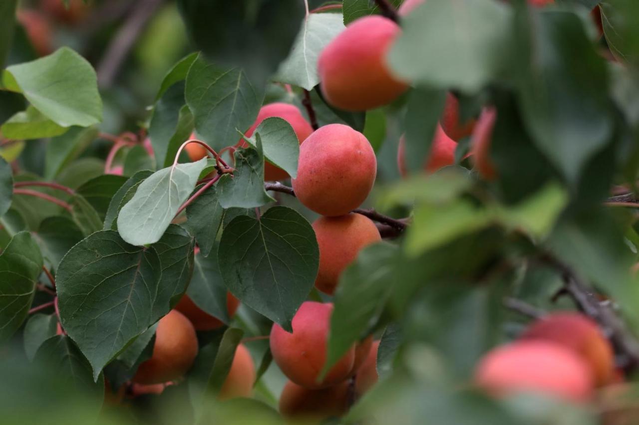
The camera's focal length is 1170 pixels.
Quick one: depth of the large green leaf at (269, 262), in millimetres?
about 653 mm
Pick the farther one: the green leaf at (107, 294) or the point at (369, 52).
the green leaf at (107, 294)
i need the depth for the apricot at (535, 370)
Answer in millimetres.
about 417 mm
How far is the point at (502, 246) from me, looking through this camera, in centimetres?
about 48.1 cm
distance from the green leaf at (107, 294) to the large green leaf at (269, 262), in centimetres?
about 9.1 cm
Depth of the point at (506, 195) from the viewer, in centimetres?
about 46.7 cm
